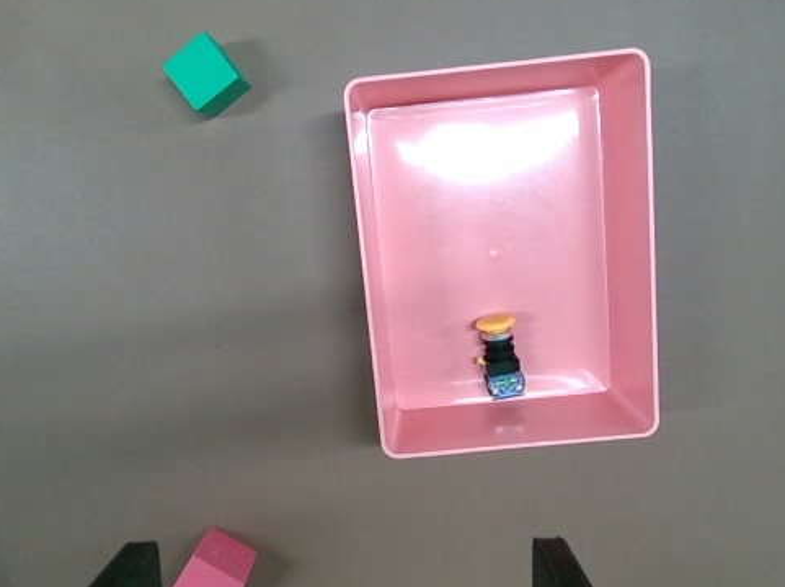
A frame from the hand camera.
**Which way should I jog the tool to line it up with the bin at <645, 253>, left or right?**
right

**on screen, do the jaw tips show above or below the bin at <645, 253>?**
below

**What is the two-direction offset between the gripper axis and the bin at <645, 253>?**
right by 229 mm and up by 72 mm

